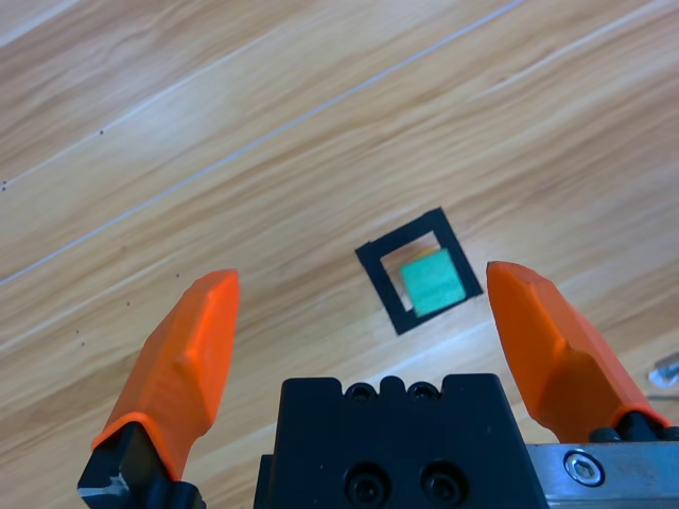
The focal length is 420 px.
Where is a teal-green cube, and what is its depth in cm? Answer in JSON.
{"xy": [432, 281], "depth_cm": 39.9}
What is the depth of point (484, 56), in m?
0.436
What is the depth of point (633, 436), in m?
0.079
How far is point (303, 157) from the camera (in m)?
0.453
